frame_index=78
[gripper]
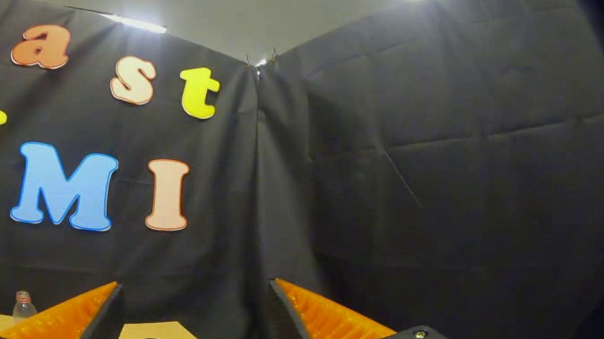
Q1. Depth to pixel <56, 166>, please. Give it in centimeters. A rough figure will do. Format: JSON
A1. {"value_cm": 70}

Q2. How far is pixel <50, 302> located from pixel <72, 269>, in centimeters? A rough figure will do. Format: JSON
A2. {"value_cm": 17}

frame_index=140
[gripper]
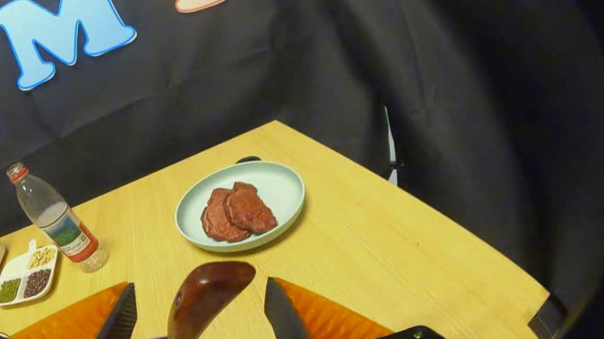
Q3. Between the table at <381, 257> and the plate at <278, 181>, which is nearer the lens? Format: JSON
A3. {"value": "table"}

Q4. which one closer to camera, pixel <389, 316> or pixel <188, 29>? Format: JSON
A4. {"value": "pixel <389, 316>"}

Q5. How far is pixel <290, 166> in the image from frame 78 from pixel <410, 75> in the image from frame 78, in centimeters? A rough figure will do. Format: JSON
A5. {"value_cm": 65}

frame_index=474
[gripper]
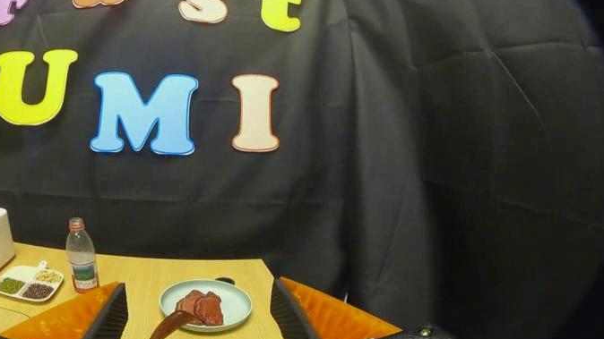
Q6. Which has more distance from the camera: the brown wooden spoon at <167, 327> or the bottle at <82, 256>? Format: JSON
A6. {"value": "bottle"}

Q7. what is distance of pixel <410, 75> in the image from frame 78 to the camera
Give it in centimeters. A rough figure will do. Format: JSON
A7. {"value_cm": 98}

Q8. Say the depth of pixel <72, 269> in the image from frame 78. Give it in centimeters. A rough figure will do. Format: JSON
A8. {"value_cm": 67}

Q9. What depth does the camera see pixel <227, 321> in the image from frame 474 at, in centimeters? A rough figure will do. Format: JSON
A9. {"value_cm": 49}

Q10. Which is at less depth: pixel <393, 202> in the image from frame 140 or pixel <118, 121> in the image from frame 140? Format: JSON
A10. {"value": "pixel <393, 202> in the image from frame 140"}

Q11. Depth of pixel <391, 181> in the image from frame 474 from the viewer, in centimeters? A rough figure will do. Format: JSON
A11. {"value_cm": 92}

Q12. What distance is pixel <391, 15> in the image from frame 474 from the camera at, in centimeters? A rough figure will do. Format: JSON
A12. {"value_cm": 97}

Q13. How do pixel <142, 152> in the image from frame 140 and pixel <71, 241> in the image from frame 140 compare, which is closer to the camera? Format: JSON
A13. {"value": "pixel <71, 241> in the image from frame 140"}

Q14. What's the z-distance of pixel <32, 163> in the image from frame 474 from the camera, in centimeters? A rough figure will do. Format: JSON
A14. {"value_cm": 66}

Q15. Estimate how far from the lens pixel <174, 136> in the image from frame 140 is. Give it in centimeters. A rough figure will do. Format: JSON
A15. {"value_cm": 73}

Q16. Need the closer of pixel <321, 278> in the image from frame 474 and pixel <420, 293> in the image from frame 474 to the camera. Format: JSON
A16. {"value": "pixel <420, 293> in the image from frame 474"}

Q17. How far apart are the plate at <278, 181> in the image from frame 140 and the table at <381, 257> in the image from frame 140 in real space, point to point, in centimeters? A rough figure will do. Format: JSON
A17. {"value_cm": 22}

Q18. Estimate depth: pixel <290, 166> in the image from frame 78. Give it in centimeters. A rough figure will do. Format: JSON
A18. {"value_cm": 122}

